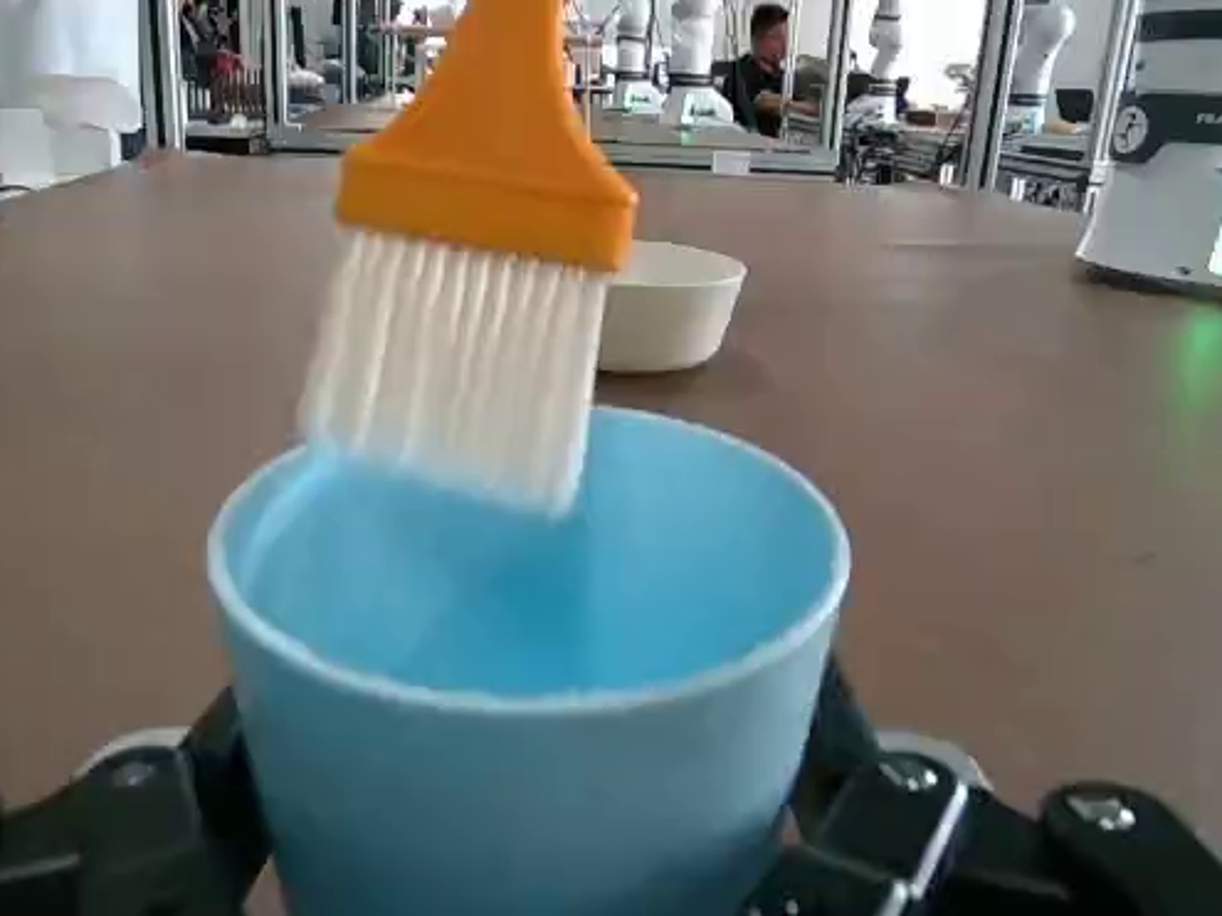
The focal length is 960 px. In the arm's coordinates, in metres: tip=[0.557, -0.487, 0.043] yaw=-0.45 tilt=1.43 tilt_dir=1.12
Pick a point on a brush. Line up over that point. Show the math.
Brush: pixel (492, 109)
Spot straight below the gripper: (556, 655)
Offset right in the picture ≈ -0.009 m
Offset up in the picture ≈ -0.011 m, after correcting for the viewing angle (in raw pixels, the point is above the landing spot)
Picture right, in the arm's axes = (cos(yaw), sin(yaw)) = (cos(-0.45), sin(-0.45)) = (0.900, -0.435)
Picture up, in the arm's axes = (-sin(yaw), cos(yaw)) = (0.435, 0.900)
Move = offset right * picture right + offset up * picture up = -0.009 * (0.900, -0.435) + (-0.011) * (0.435, 0.900) = (-0.013, -0.006) m
Target = tip + move = (0.557, -0.487) + (-0.013, -0.006) = (0.544, -0.493) m
Distance to move = sqrt((-0.013)^2 + (-0.006)^2) = 0.014 m
Lined up before the move (within 0.02 m)? 0.014 < 0.02, so yes
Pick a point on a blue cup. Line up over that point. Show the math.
Blue cup: pixel (527, 727)
Spot straight below the gripper: (556, 655)
Offset right in the picture ≈ 0.001 m
Offset up in the picture ≈ -0.062 m
Picture right, in the arm's axes = (cos(yaw), sin(yaw)) = (cos(-0.45), sin(-0.45)) = (0.900, -0.435)
Picture up, in the arm's axes = (-sin(yaw), cos(yaw)) = (0.435, 0.900)
Move = offset right * picture right + offset up * picture up = 0.001 * (0.900, -0.435) + (-0.062) * (0.435, 0.900) = (-0.026, -0.056) m
Target = tip + move = (0.557, -0.487) + (-0.026, -0.056) = (0.531, -0.543) m
Distance to move = sqrt((-0.026)^2 + (-0.056)^2) = 0.062 m
Lined up before the move (within 0.02 m)? 0.062 >= 0.02, so no
